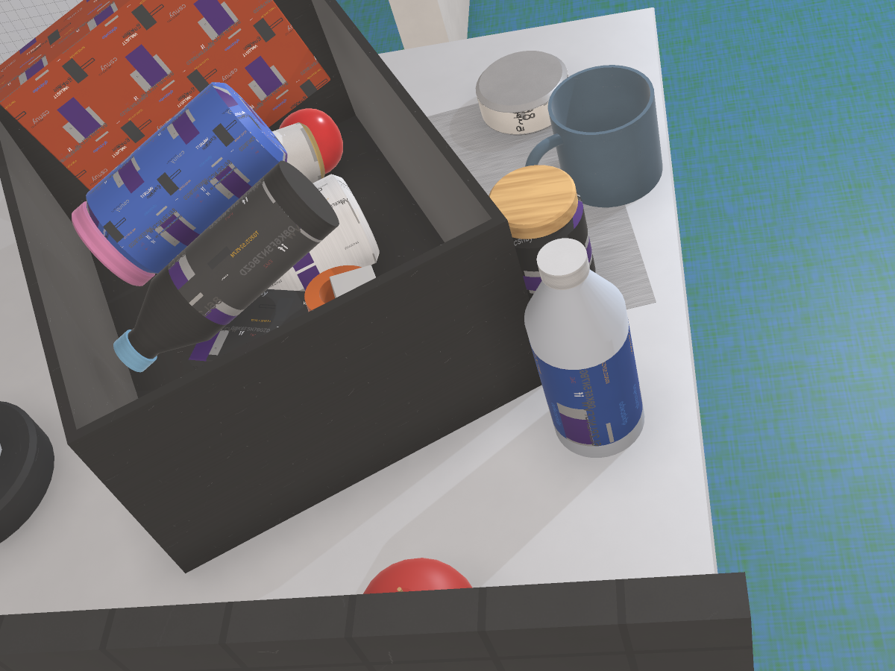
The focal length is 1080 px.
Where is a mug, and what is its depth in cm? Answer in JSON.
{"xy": [611, 153], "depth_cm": 85.8}
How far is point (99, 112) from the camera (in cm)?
85.0
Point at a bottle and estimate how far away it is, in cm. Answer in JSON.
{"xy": [584, 353], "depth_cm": 66.5}
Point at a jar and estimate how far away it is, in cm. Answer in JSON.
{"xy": [177, 184], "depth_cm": 77.3}
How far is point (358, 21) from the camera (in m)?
2.498
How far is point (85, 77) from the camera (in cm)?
83.0
